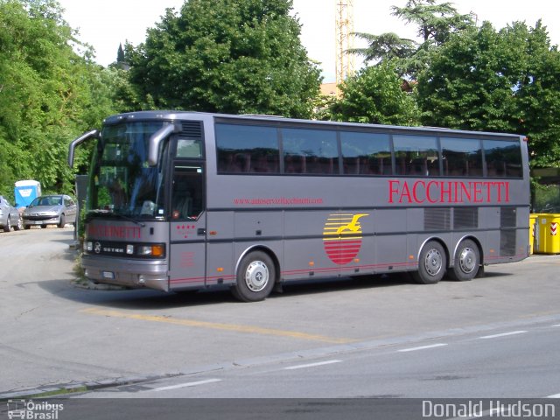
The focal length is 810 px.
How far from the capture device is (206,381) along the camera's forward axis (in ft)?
30.8

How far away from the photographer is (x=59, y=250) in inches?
1072

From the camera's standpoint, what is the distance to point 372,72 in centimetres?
2797

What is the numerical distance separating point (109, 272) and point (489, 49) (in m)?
20.7

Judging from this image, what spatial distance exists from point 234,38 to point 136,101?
406cm

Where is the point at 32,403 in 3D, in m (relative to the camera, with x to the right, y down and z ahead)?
(-2.48, 1.94, 8.15)

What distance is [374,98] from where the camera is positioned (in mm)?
27859

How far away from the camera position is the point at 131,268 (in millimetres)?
14852

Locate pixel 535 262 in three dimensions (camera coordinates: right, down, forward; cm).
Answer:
(847, 173, 2697)

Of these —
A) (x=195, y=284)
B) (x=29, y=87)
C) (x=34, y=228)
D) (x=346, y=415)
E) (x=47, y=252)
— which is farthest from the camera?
(x=29, y=87)

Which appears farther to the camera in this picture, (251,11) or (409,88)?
(409,88)

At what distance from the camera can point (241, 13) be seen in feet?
99.3

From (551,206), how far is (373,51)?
45.8 ft

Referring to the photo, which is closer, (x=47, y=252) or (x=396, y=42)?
(x=47, y=252)

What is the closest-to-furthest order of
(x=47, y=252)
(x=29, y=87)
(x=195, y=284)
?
(x=195, y=284) → (x=47, y=252) → (x=29, y=87)

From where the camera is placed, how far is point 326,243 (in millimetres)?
17781

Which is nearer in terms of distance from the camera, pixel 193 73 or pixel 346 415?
pixel 346 415

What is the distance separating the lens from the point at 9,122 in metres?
51.2

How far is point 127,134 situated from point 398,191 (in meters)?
6.95

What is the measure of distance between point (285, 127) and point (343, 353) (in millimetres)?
6977

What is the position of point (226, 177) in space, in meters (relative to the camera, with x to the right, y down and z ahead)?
(-1.05, -0.64, 15.85)

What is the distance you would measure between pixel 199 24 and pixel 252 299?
1473 cm

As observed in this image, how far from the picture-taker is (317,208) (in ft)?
57.7
